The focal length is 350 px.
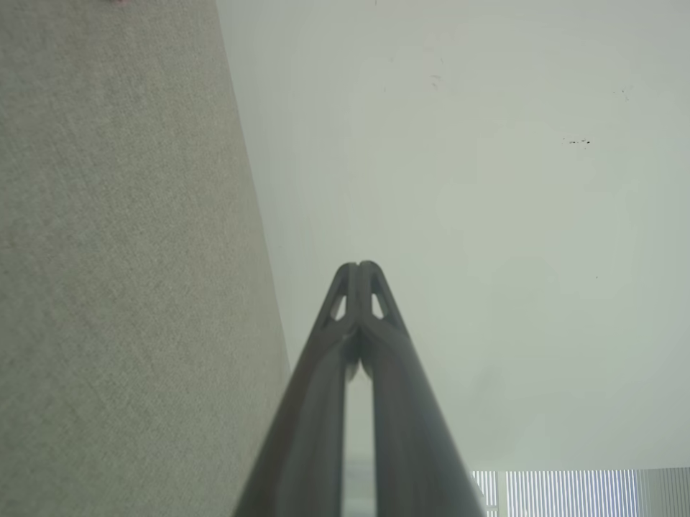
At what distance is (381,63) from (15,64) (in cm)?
48.2

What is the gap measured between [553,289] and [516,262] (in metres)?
0.127

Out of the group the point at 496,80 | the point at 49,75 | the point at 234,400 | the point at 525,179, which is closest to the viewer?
the point at 49,75

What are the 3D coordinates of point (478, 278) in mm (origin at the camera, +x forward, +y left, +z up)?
(750, -290, -43)

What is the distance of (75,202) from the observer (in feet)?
0.557

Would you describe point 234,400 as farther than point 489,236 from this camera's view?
No

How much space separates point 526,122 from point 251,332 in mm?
539

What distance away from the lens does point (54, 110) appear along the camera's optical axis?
15.8 cm

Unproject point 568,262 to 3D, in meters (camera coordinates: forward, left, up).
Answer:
(0.714, -0.479, -0.009)

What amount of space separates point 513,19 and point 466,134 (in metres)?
0.177

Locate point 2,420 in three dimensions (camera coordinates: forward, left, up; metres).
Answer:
(0.142, 0.134, -0.064)

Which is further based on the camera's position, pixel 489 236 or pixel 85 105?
pixel 489 236

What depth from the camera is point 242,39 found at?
522 millimetres

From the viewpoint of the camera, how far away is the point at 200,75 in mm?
289

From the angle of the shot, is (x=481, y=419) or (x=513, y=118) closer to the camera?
(x=513, y=118)

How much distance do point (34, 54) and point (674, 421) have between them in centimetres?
136.3

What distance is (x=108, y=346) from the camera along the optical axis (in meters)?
0.192

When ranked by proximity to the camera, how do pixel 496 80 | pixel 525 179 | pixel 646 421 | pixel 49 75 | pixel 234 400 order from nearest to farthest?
pixel 49 75
pixel 234 400
pixel 496 80
pixel 525 179
pixel 646 421

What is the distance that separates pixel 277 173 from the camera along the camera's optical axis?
0.639 metres

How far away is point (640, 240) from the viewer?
0.675 m

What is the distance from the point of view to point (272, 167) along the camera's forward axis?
633 mm

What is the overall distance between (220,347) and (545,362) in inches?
34.71

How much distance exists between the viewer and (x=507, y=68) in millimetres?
517
